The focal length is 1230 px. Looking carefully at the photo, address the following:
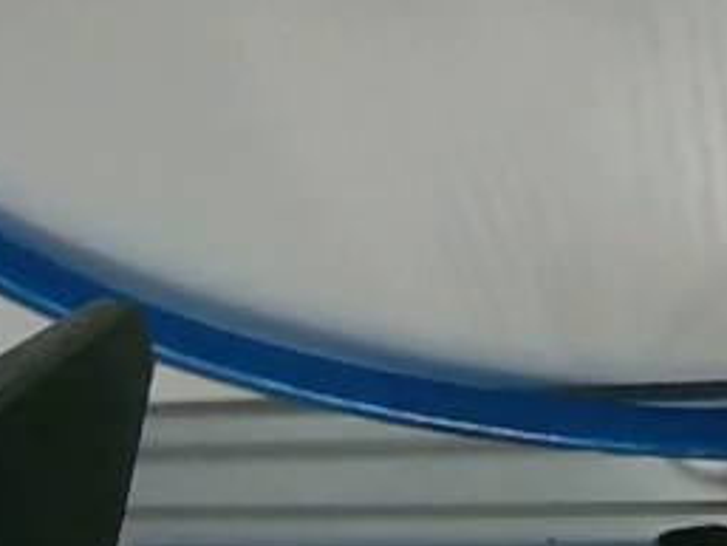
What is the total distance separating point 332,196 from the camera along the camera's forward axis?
25.9 cm

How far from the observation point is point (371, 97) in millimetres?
236

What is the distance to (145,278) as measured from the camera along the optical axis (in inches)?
11.56

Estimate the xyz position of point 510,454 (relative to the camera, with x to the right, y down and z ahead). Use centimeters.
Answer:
(3.8, 4.6, 31.5)

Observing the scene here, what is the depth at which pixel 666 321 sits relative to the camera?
0.877 ft

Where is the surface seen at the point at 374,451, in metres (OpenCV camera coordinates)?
(0.004, 0.046, 0.327)

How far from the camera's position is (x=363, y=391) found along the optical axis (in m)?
0.292

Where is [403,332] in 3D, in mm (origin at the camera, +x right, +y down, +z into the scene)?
(10, 13, 289)

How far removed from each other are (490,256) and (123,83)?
84 millimetres

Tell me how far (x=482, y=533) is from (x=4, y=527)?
0.810 ft

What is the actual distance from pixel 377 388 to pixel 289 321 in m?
0.026

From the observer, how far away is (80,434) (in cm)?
13.0

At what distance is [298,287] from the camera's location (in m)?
0.284

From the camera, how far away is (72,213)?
0.281 m

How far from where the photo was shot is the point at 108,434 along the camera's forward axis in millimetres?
140

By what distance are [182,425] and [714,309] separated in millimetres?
149
